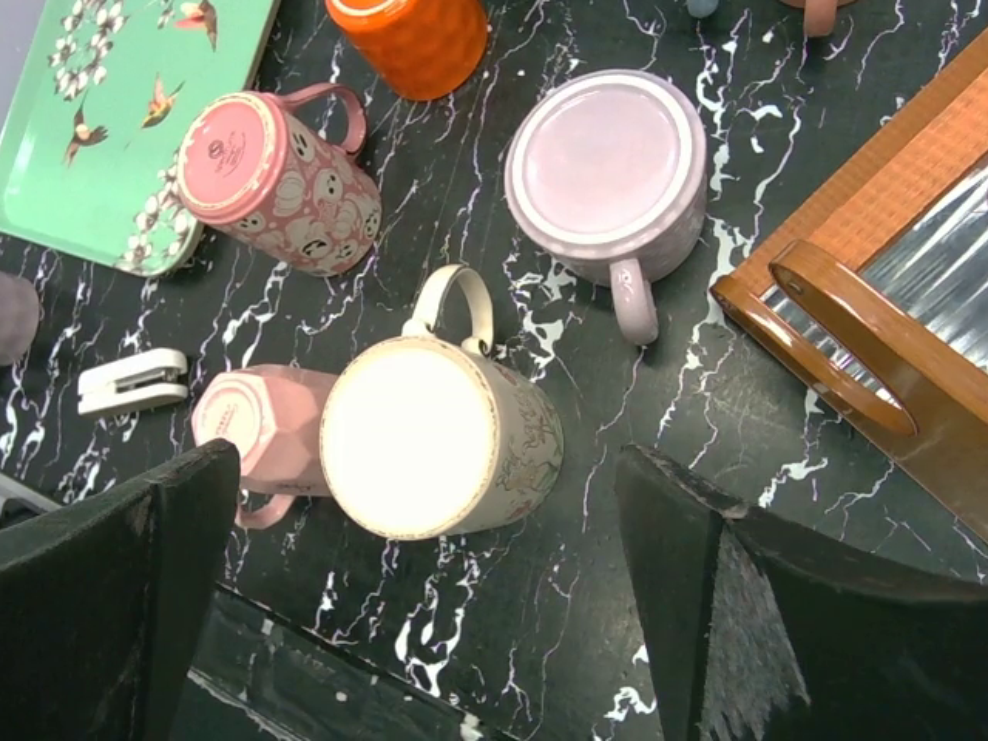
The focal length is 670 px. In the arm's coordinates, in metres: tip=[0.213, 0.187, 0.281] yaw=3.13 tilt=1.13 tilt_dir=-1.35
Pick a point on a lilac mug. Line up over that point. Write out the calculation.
Lilac mug: pixel (609, 145)
Where the gripper would land: (642, 489)
Error right in the picture: about 0.010 m (as if seen from straight overhead; perspective puts the point's pixel left of the landing spot)
Error up in the picture: about 0.168 m
Picture right, in the arm's axes = (cos(yaw), sin(yaw)) = (cos(3.13), sin(3.13)) = (-1.000, 0.012)
Picture up, in the arm's axes = (-sin(yaw), cos(yaw)) = (-0.012, -1.000)
Move = error right * picture right + error up * picture up = 0.010 * (-1.000, 0.012) + 0.168 * (-0.012, -1.000) = (-0.012, -0.168) m
Target = tip + move = (0.213, 0.187) + (-0.012, -0.168) = (0.201, 0.019) m
Distance to move = sqrt((-0.012)^2 + (-0.168)^2) = 0.168 m
Lined up already (within 0.02 m)? 0.168 >= 0.02, so no
